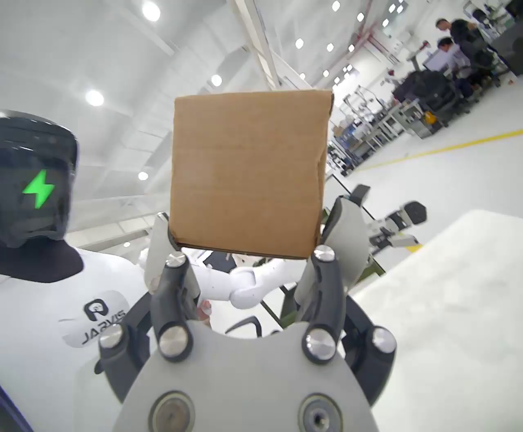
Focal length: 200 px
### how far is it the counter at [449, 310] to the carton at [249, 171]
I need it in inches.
Approximately 20.5 in.

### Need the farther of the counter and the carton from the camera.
The counter.

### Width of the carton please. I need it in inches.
Approximately 2.9 in.

